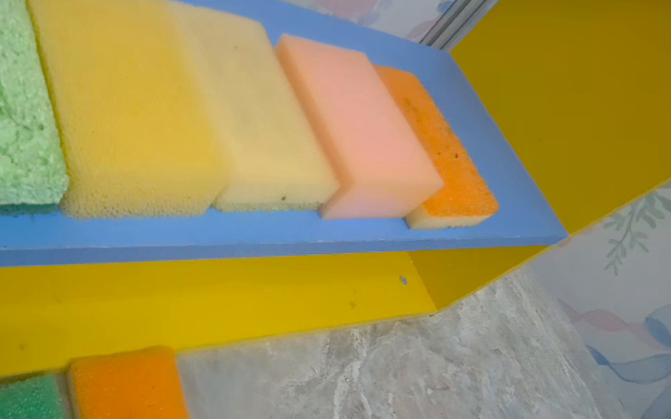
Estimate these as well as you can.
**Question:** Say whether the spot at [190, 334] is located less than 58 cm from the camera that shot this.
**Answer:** Yes.

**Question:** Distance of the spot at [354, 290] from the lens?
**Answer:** 46.3 cm from the camera.

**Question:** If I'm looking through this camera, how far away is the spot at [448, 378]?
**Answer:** I'd estimate 49.9 cm.

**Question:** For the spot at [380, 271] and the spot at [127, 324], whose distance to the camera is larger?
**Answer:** That's the spot at [380, 271].

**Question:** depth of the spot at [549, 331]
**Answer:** Around 68.2 cm.

